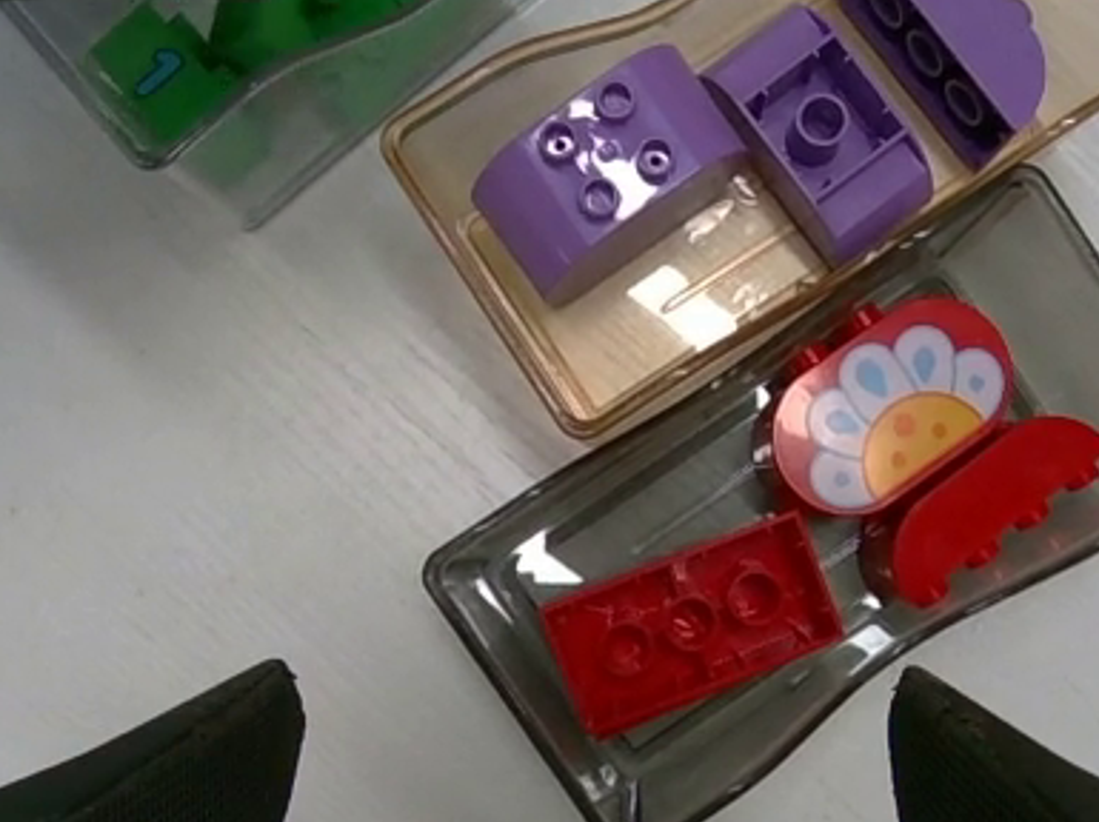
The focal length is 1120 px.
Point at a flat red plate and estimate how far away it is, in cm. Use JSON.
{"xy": [695, 623], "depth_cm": 25.9}
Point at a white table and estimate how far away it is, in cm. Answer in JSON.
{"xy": [67, 381], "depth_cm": 30.1}
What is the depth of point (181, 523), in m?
0.302
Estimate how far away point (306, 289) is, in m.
0.301
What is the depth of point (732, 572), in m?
0.258
